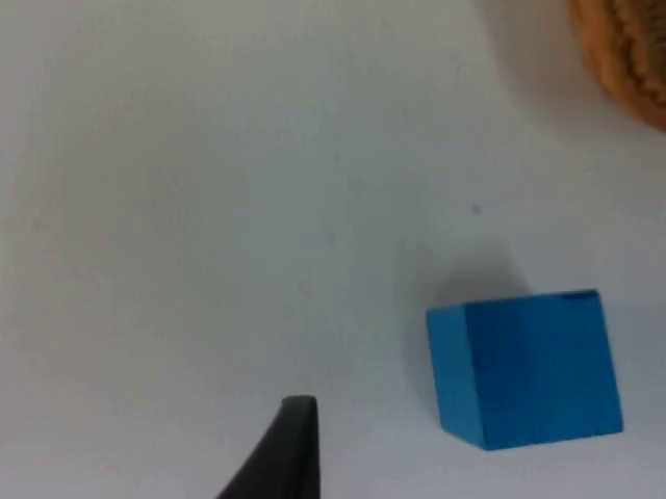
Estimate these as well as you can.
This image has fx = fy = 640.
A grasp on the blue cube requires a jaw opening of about 0.05 m.
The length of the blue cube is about 0.07 m.
